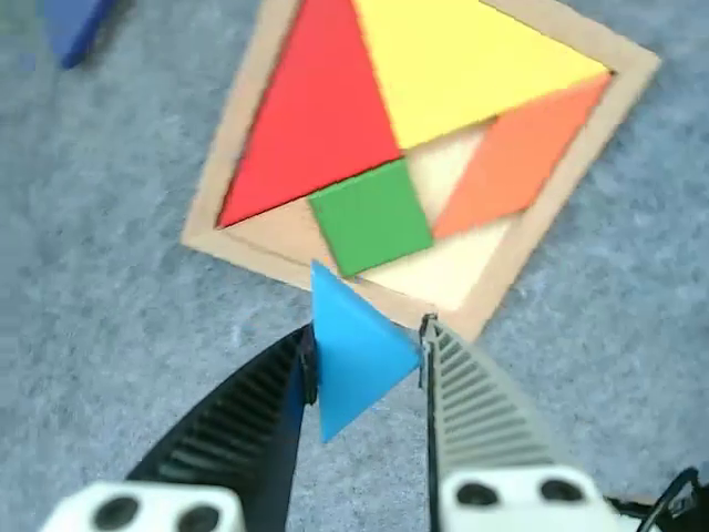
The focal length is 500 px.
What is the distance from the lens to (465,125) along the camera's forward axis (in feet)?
0.551

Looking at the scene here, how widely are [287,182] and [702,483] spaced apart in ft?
0.812

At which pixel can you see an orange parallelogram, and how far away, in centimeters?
(521, 155), 17.0 centimeters

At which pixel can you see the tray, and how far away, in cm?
(454, 267), 19.7 cm

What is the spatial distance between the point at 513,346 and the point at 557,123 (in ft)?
0.313

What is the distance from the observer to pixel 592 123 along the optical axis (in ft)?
0.548

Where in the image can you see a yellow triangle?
(465, 57)

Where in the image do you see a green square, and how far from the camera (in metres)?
(371, 216), 0.180 metres

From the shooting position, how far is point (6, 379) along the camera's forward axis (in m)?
0.228

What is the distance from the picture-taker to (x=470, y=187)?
0.575 feet

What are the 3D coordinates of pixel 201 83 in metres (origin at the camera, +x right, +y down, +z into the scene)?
(-0.053, -0.063, 0.172)

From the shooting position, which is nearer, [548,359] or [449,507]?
[449,507]

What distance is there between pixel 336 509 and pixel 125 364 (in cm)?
12.9

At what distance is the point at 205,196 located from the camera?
0.588 ft

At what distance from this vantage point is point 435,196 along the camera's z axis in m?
0.185

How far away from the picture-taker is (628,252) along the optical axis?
7.70 inches

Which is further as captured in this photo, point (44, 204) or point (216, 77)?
point (44, 204)

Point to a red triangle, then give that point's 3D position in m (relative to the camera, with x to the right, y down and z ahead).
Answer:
[316, 111], at (-0.013, -0.051, 0.165)

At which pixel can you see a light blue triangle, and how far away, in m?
[352, 353], 0.124 m

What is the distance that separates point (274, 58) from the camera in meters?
0.159

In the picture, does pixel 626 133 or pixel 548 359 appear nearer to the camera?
pixel 626 133

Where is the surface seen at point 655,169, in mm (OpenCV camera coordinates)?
(109, -35, 182)
